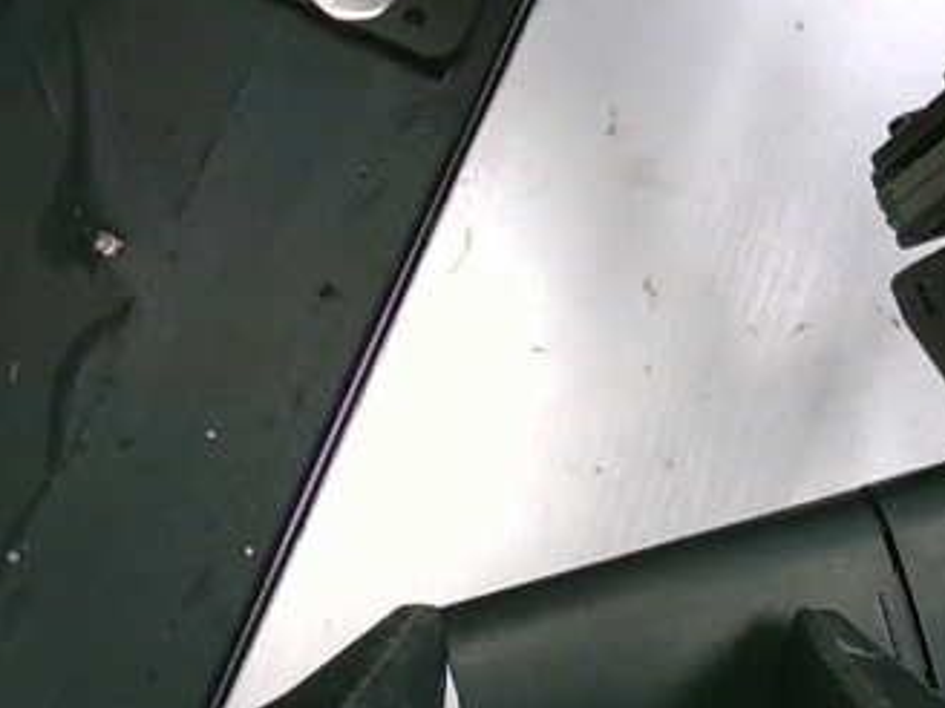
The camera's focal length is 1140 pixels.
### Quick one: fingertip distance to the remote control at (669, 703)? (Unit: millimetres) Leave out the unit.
11

